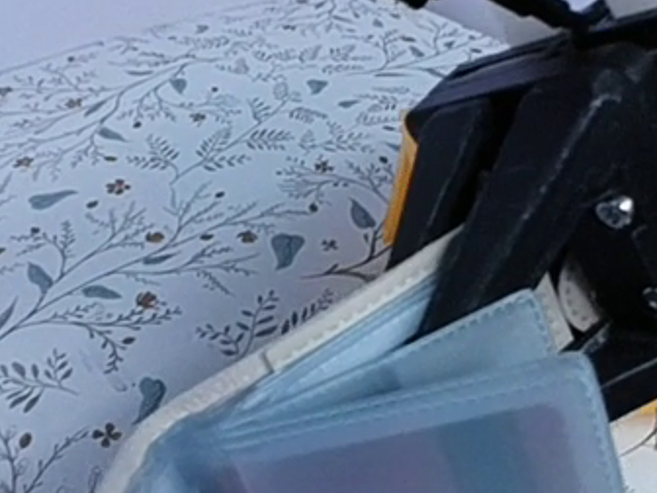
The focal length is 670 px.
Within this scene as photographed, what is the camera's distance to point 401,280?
4.49 inches

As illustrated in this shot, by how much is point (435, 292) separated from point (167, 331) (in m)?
0.24

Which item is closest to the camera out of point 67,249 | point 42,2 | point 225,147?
point 67,249

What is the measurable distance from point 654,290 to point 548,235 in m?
0.03

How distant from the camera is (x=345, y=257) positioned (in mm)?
394

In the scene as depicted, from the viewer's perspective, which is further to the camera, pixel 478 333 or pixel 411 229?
pixel 411 229

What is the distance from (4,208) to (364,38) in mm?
417

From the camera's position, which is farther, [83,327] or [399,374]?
[83,327]

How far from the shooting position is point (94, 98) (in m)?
0.52

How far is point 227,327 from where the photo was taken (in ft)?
1.11

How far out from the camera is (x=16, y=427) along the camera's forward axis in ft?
0.90

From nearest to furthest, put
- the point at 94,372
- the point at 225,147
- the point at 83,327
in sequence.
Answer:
the point at 94,372 → the point at 83,327 → the point at 225,147

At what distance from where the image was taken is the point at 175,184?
1.418ft

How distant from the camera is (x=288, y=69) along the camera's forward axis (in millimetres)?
592

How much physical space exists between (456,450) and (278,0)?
0.73 metres

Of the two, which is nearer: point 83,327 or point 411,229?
point 411,229

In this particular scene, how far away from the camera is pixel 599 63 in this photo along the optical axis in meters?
0.11

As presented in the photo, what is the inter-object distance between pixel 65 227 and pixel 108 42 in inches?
11.62

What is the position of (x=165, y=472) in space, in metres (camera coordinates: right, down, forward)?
(-0.025, 0.033, 0.093)

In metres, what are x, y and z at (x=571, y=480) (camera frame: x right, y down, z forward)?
(0.034, 0.033, 0.085)

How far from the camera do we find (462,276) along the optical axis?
0.352 feet

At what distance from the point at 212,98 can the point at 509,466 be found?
1.598ft

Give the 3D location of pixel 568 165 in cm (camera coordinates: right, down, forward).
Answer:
(3.8, -1.3, 10.1)
